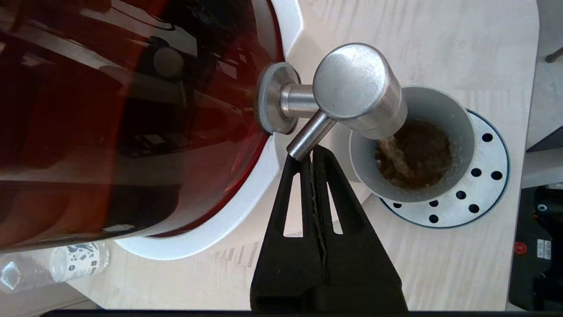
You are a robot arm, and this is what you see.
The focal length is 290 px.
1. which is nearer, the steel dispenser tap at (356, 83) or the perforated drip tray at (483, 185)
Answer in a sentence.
Out of the steel dispenser tap at (356, 83) and the perforated drip tray at (483, 185), closest to the camera is the steel dispenser tap.
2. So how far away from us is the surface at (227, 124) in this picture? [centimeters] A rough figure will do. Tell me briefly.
The depth of the surface at (227, 124) is 13 cm.
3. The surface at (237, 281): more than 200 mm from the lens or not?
yes
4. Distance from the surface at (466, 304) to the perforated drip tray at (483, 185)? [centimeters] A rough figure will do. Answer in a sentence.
Measured point to point, the perforated drip tray at (483, 185) and the surface at (466, 304) are 13 cm apart.
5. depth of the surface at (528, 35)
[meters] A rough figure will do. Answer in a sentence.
The distance between the lens and the surface at (528, 35) is 0.30 m.
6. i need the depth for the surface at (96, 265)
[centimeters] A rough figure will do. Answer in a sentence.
The surface at (96, 265) appears at a camera distance of 57 cm.
